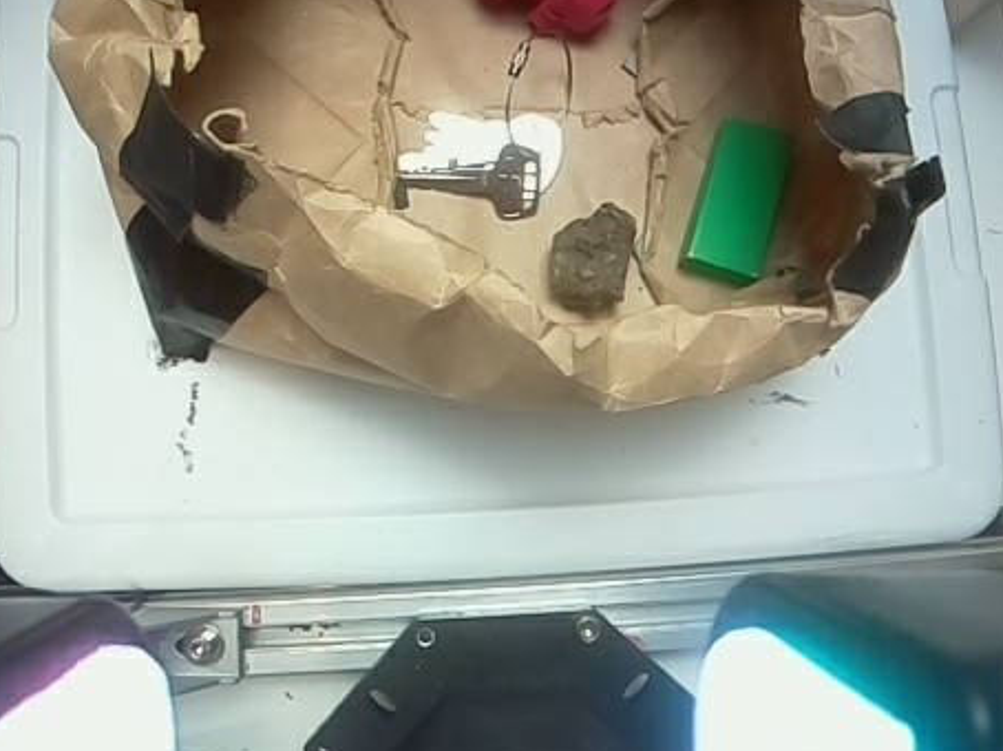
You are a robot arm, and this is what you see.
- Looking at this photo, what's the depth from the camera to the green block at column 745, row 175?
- ~283 mm.
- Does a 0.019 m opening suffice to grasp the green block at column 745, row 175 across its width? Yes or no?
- No.
